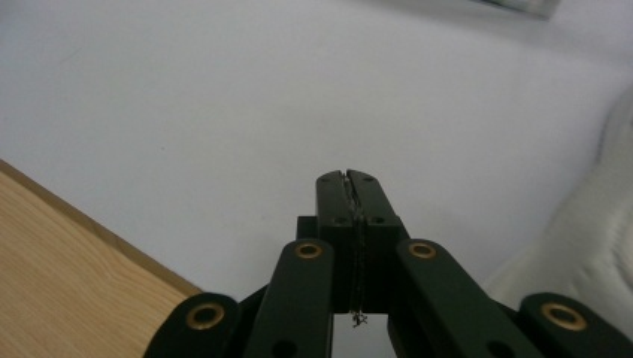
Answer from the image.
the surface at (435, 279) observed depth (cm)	6.2
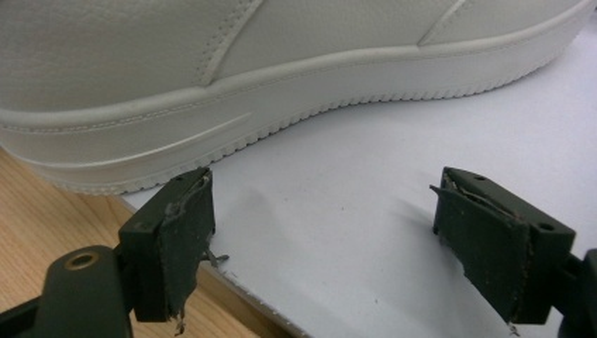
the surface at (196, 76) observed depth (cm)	9.0
